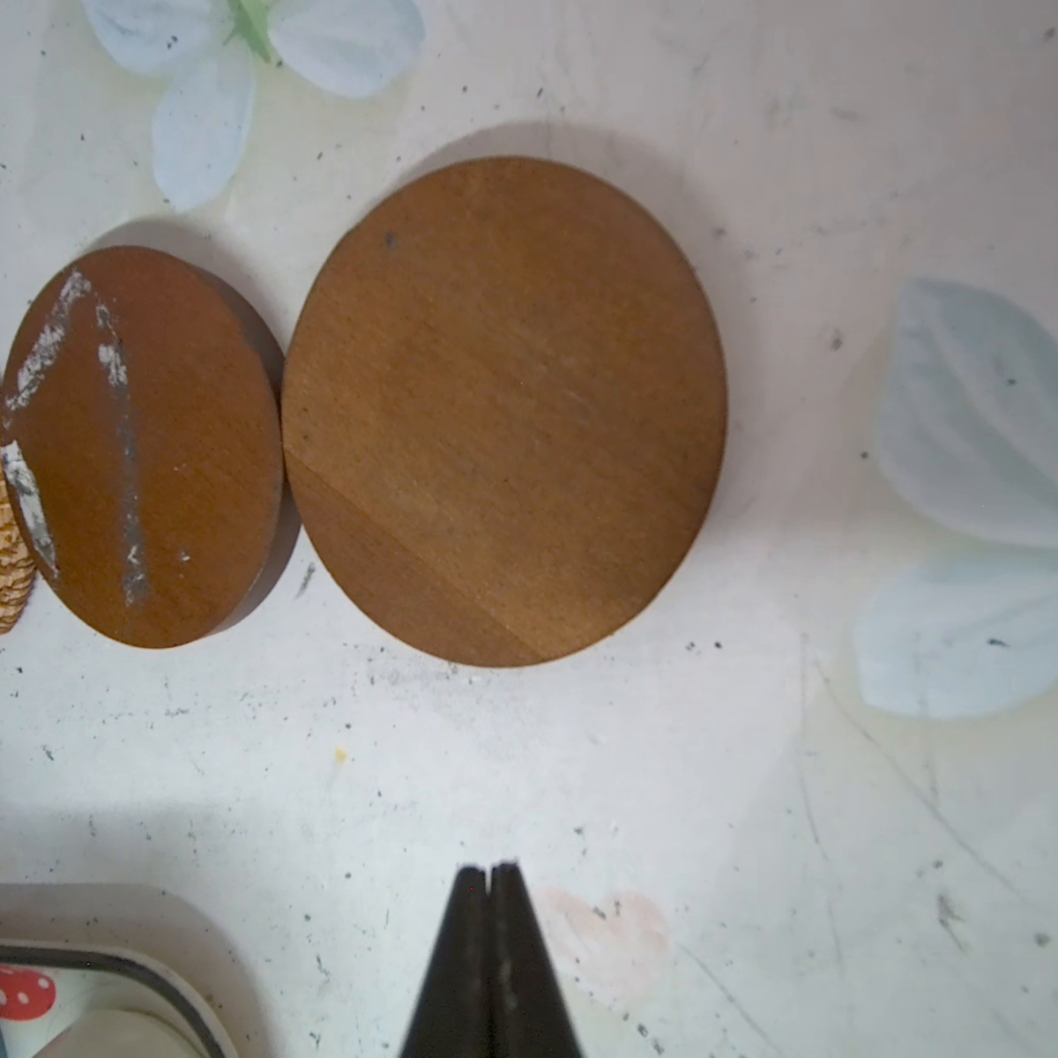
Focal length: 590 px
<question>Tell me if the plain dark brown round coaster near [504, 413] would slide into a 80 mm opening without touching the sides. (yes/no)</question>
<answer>no</answer>
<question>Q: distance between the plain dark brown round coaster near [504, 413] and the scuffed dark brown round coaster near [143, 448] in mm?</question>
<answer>My estimate is 110 mm.</answer>
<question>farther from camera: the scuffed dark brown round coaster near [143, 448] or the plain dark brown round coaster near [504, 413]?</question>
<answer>The scuffed dark brown round coaster sits farther back.</answer>
